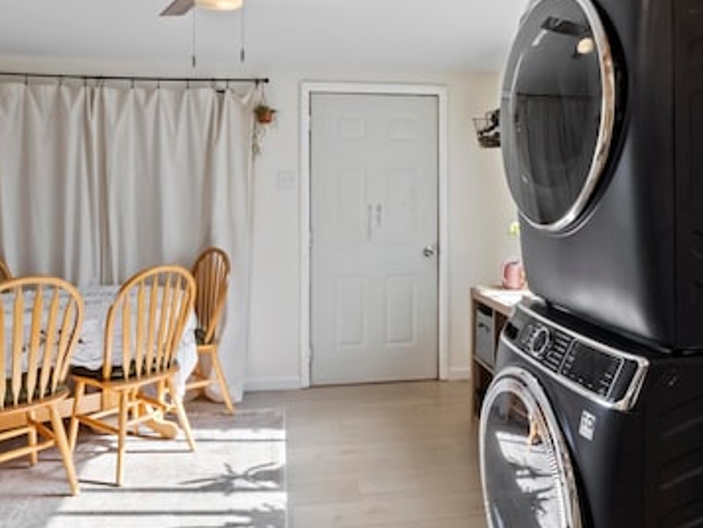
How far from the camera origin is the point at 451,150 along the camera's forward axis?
167 inches

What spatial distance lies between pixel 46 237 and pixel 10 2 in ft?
4.86

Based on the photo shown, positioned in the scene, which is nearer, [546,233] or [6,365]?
[546,233]

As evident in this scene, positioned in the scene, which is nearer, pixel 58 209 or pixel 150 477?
pixel 150 477

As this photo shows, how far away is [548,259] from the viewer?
144 cm

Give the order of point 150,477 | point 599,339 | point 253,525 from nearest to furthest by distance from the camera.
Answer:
1. point 599,339
2. point 253,525
3. point 150,477

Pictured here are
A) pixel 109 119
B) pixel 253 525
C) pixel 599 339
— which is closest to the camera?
pixel 599 339

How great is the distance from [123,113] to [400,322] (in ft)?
7.44

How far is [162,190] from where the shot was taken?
396 centimetres

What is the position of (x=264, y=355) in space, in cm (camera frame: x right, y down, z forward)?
(-58, 62, 425)

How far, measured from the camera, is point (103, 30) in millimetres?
3367

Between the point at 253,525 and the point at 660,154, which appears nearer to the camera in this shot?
the point at 660,154

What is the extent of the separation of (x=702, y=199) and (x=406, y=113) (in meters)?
3.28

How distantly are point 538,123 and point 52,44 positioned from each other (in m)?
3.27

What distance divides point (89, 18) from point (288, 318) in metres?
2.13

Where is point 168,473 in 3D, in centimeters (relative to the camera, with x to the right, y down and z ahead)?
(-83, 96, 288)

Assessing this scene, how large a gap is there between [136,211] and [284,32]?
1.51 m

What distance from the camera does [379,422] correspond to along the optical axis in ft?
11.6

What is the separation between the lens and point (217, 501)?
8.52 feet

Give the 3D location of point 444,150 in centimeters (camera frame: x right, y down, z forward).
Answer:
(64, -78, 423)

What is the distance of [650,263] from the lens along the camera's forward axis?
3.50 feet

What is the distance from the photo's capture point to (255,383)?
13.9ft

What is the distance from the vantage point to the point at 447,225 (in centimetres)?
427
